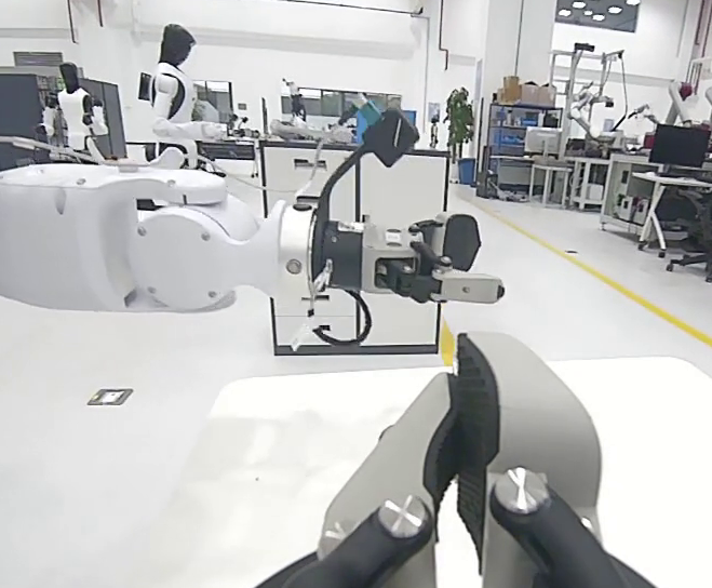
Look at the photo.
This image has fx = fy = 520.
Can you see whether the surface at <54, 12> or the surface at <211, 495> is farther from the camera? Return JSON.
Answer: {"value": "surface at <54, 12>"}
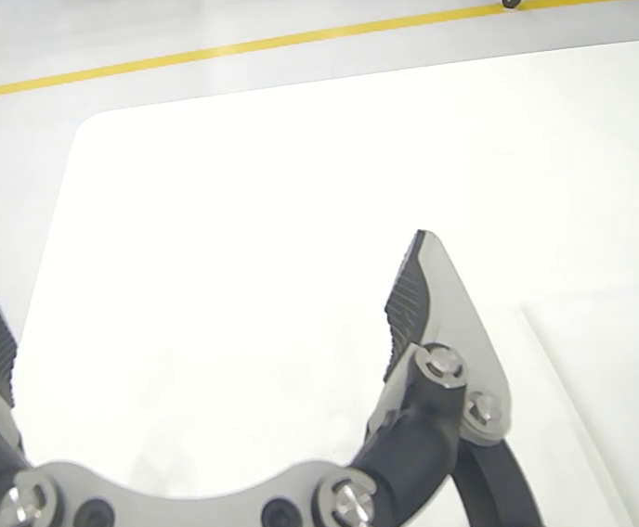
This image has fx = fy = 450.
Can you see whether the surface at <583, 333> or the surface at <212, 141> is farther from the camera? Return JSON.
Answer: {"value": "surface at <212, 141>"}
